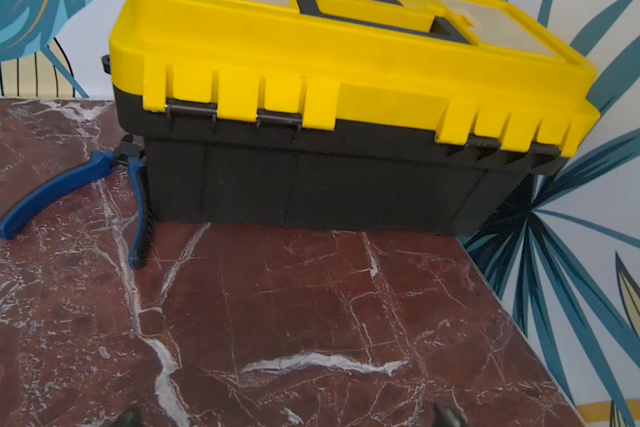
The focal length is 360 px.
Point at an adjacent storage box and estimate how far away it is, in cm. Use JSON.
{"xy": [328, 94], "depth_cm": 23.2}
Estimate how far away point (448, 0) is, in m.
0.315
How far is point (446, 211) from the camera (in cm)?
35.3
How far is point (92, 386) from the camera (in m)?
0.233
